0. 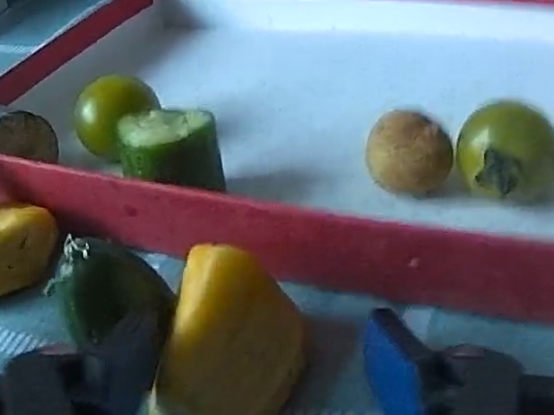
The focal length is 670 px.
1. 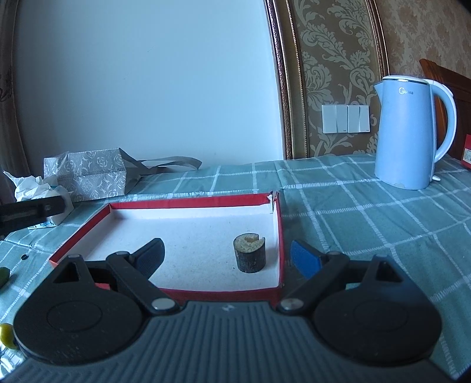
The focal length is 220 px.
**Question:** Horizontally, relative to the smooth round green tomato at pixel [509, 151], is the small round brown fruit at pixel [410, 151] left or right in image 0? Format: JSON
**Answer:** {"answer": "left"}

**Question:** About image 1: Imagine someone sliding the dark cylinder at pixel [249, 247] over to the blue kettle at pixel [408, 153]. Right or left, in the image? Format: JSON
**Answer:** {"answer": "right"}

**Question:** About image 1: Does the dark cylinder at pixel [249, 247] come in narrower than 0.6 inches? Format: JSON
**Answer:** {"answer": false}

